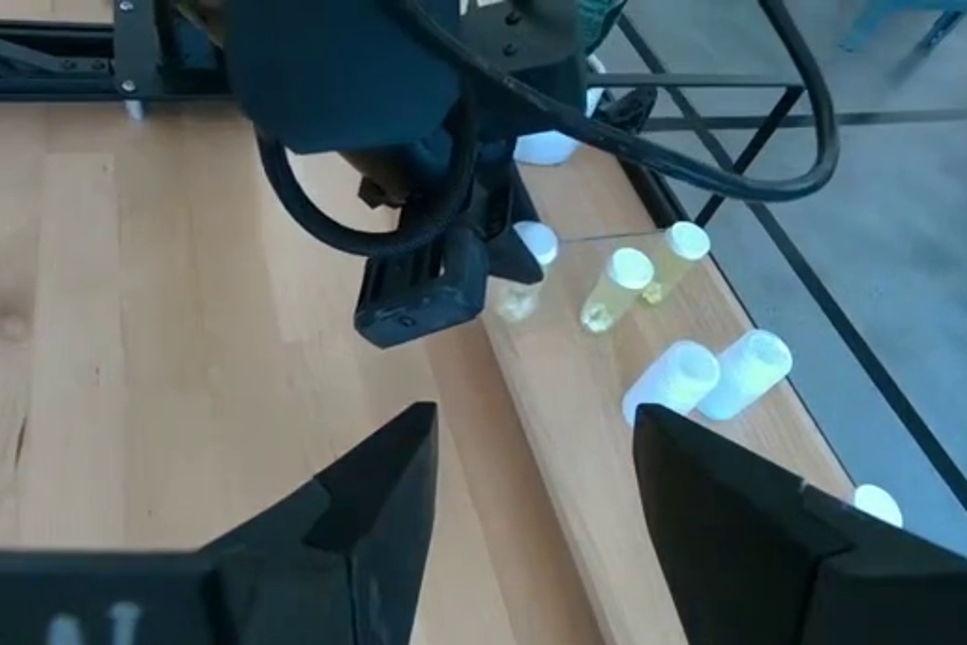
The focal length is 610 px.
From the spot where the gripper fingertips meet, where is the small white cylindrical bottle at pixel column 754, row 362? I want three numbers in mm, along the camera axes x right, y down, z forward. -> 150, -1, 241
